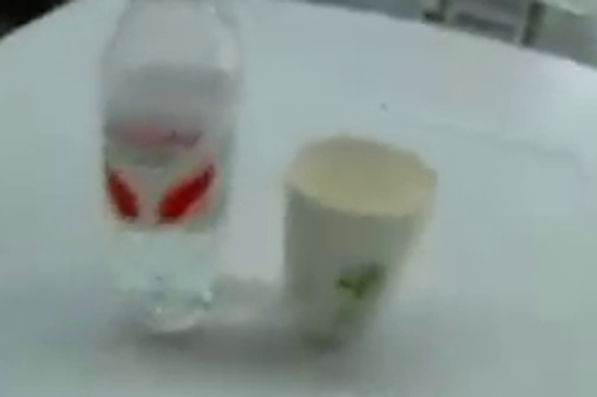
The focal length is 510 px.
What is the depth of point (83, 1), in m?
0.767
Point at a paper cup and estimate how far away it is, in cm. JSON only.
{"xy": [340, 246], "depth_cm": 20.5}
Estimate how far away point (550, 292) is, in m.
0.315
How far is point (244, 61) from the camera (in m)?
0.580
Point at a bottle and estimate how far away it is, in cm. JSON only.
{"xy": [174, 54], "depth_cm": 16.0}
